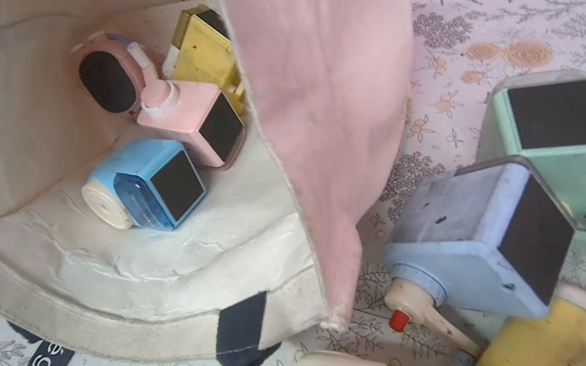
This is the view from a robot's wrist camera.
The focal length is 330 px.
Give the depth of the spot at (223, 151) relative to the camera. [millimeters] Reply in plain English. The picture puts the spot at (223, 151) at a depth of 324 mm.
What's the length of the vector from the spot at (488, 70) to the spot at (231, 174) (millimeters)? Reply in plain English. Between the spot at (488, 70) and the spot at (231, 174), the distance is 273 mm.
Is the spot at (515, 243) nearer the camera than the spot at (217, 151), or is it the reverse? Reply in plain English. Of the spot at (515, 243) and the spot at (217, 151), the one in front from the camera's view is the spot at (515, 243).
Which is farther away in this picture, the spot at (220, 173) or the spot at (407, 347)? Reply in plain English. As for the spot at (220, 173) and the spot at (407, 347), the farther away is the spot at (220, 173).
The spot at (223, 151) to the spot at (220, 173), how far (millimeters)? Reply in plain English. The vector from the spot at (223, 151) to the spot at (220, 173) has a length of 26 mm.
